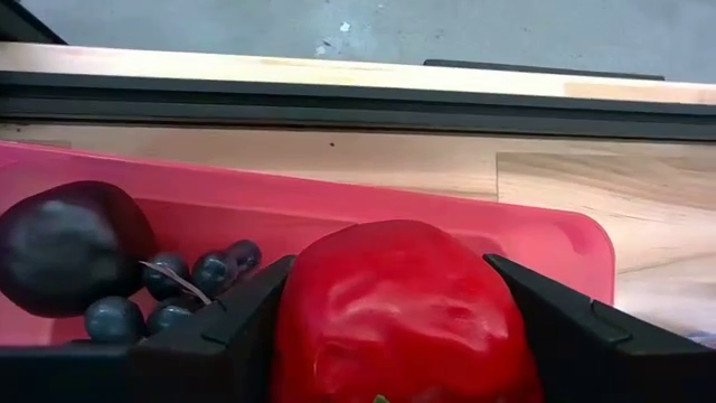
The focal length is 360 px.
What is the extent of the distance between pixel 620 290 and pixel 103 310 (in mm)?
263

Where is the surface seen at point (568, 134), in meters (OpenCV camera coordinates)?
(0.123, -0.042, 0.214)

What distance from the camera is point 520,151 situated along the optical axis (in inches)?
8.46

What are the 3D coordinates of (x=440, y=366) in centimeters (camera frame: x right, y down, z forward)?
(1.4, 2.9, 6.6)

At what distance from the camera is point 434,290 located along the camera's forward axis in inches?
2.87

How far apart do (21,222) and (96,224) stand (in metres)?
0.023

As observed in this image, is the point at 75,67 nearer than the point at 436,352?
No

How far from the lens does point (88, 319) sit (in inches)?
4.98

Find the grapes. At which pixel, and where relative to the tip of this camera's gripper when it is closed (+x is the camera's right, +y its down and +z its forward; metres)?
[168, 292], offset (-0.087, 0.016, 0.034)

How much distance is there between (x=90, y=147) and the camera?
7.40 inches

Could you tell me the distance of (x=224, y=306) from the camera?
0.071 meters

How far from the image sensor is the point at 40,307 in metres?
0.130

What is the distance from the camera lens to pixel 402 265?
76 mm

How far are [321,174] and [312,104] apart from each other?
37 mm

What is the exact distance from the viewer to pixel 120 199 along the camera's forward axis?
0.494 ft

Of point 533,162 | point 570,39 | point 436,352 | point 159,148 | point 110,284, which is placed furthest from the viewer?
point 570,39

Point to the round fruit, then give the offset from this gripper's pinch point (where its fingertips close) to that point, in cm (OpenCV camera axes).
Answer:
[68,246], offset (-11.6, -0.4, 2.1)

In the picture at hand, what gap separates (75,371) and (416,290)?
5.4 cm

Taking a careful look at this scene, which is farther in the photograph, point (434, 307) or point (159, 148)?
point (159, 148)
